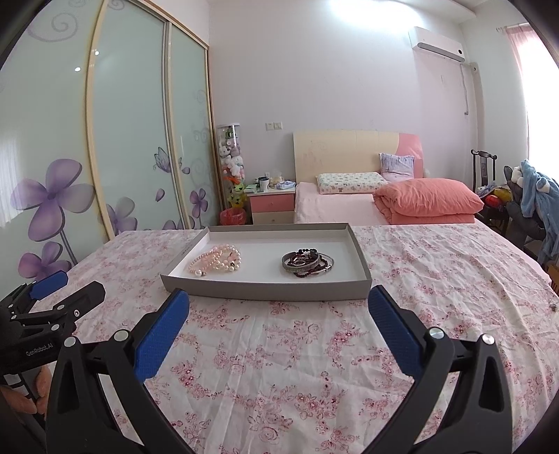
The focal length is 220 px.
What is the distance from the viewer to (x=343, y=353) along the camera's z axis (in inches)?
8.02

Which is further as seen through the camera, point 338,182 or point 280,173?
point 280,173

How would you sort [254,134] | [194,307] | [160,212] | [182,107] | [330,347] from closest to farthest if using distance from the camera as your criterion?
[330,347] → [194,307] → [160,212] → [182,107] → [254,134]

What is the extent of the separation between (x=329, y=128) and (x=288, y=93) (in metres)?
0.598

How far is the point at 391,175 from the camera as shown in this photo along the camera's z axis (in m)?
1.957

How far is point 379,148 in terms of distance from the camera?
2055 mm

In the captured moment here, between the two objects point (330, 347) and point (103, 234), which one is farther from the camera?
point (103, 234)

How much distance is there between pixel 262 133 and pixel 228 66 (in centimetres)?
96.1

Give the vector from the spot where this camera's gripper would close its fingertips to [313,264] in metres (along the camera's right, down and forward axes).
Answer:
(0.056, 0.026, 0.223)

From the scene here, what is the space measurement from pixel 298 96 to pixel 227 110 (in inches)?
31.29

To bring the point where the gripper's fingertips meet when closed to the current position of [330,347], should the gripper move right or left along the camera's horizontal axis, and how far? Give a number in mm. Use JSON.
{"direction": "right", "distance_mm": 58}

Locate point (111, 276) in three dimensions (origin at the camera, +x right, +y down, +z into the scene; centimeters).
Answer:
(-37.6, 11.1, 36.9)

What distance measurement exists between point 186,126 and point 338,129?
1545 millimetres

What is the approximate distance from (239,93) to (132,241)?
7.043ft

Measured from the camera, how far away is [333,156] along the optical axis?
215.4 centimetres

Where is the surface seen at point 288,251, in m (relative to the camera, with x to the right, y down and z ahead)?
(0.019, 0.050, 0.427)

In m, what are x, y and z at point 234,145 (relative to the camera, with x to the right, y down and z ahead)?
(-0.455, -0.843, 2.086)

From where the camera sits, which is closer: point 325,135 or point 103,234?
point 103,234

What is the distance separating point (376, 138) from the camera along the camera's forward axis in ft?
6.656

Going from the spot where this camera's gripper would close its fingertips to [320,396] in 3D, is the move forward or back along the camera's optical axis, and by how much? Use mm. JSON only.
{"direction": "forward", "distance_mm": 28}

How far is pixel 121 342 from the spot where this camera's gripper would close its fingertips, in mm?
95

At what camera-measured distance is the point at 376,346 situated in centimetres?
20.2

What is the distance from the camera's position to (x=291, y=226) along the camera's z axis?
0.477 meters

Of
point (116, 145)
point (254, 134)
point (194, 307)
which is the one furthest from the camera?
point (254, 134)

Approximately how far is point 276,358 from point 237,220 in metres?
1.963

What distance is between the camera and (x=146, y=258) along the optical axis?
1.444 feet

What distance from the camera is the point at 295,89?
6.520 feet
